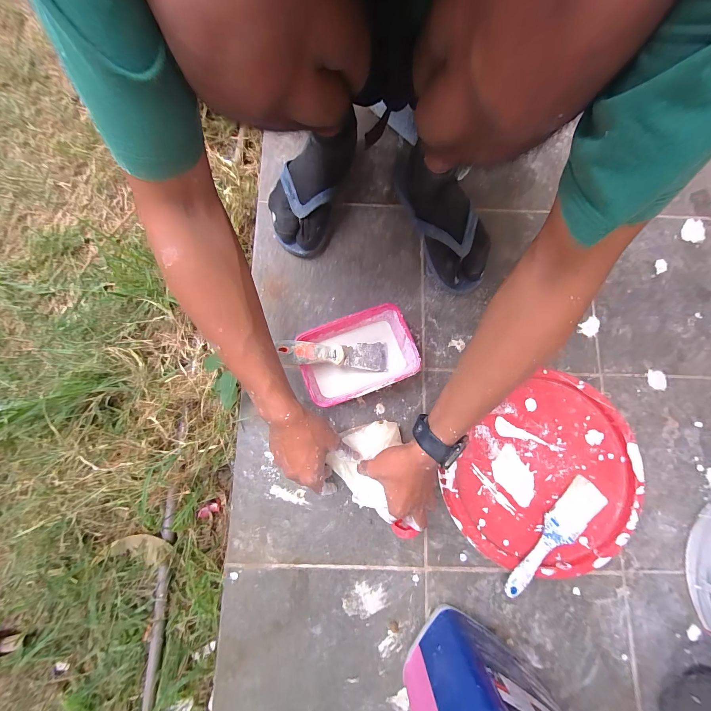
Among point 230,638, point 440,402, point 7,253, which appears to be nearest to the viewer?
point 440,402

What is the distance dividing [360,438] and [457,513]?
0.586ft

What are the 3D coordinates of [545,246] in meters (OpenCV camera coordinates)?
(0.161, -0.092, 0.261)

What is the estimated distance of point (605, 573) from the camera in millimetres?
457

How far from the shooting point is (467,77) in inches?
7.86

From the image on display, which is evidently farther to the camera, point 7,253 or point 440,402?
point 7,253

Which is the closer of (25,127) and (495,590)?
(495,590)

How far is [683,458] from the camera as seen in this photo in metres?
0.491

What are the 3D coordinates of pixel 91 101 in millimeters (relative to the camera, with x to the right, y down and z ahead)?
(-178, -172, 209)

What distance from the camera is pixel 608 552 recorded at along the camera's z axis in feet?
1.474

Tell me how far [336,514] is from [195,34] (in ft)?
1.707

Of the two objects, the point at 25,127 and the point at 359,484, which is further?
the point at 25,127

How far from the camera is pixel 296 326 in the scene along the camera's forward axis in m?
0.520

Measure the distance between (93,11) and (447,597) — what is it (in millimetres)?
670

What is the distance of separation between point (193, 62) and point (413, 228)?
0.428 m

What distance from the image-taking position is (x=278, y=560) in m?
0.455

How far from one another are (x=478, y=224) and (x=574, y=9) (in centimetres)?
38.9

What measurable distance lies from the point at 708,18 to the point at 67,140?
92.2 centimetres

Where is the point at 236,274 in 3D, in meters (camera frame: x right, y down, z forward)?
(-0.119, -0.081, 0.309)

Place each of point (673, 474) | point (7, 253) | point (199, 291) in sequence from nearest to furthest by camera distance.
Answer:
point (199, 291), point (673, 474), point (7, 253)

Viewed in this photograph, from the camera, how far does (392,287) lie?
1.760ft

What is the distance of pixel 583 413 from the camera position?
499 mm

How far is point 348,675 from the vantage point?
0.431 metres
